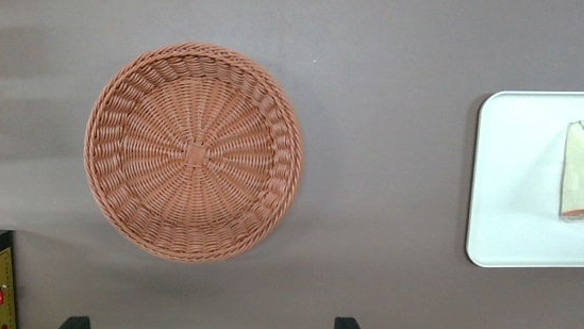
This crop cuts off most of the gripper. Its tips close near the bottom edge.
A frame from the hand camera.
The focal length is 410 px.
> What do the fingertips have to move, sideways, up/down and forward/back, to reach the round reddish-brown wicker basket near (x=195, y=148)?
Left 5.9 cm / up 4.2 cm / forward 44.3 cm
